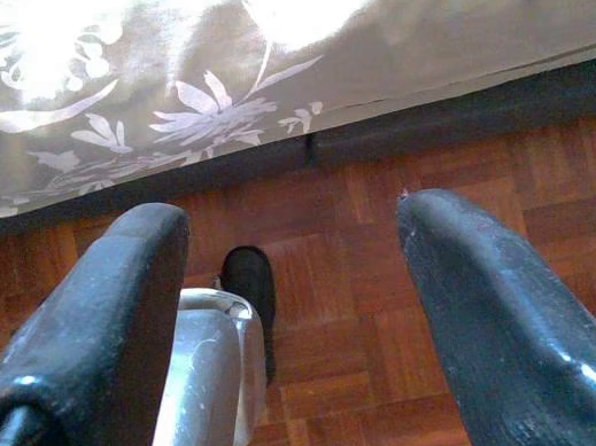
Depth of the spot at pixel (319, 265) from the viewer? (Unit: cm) 68.7 cm
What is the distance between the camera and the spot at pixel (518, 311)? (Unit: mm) 61 mm
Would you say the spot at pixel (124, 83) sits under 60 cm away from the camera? Yes
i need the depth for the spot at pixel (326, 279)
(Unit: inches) 27.1 in
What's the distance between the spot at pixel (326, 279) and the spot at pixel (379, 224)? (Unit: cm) 11.3 cm
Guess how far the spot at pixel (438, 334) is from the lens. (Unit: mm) 87 mm
